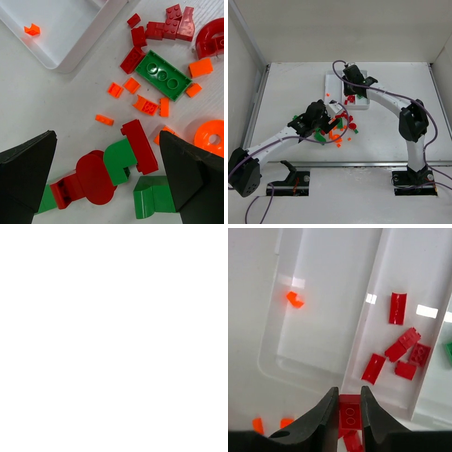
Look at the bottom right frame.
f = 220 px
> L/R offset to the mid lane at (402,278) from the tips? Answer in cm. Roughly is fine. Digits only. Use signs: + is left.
-5
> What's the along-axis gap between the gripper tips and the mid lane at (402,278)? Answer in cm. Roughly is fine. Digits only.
15
